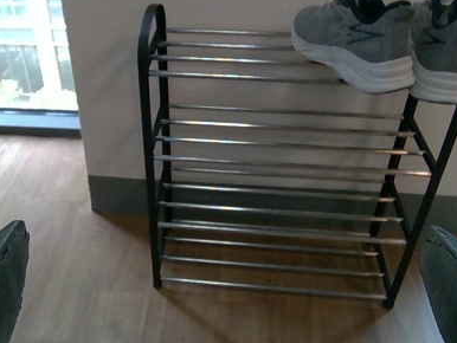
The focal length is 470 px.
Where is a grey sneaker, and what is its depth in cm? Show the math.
Location: (358, 37)
Opposite edges: (293, 40), (409, 40)
Size in the image = 409 - 293 = 116 px
Real size: about 16.6 cm
Depth = focal length * real size / size in the image = 470 * 16.6 / 116 = 67.3 cm
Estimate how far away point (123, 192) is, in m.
1.149
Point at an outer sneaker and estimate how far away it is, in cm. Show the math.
Location: (444, 28)
Opposite edges: (444, 102), (447, 5)
Size in the image = sqrt((447 - 444)^2 + (102 - 5)^2) = 97 px
Real size: about 12.5 cm
Depth = focal length * real size / size in the image = 470 * 12.5 / 97 = 60.6 cm
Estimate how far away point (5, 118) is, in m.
1.520
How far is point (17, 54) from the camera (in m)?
1.451
